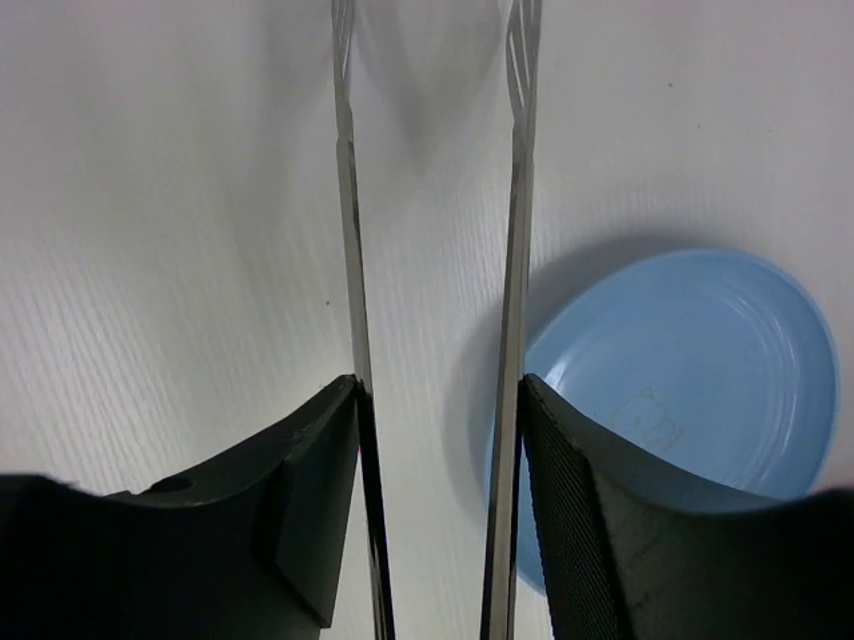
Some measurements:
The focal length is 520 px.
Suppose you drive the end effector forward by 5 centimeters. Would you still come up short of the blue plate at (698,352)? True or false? True
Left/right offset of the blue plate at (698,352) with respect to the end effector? Right by 0.137 meters
